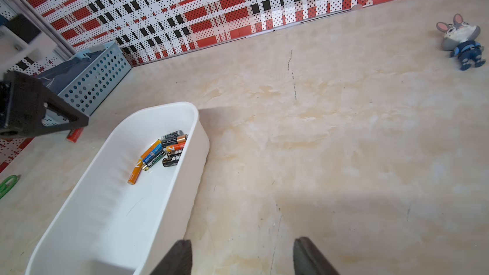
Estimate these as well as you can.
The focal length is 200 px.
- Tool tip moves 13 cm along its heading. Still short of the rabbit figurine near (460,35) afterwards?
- yes
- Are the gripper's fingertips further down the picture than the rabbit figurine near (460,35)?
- Yes.
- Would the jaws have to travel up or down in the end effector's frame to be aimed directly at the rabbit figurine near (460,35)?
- You'd move up.
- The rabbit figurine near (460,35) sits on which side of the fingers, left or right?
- Confirmed: right.
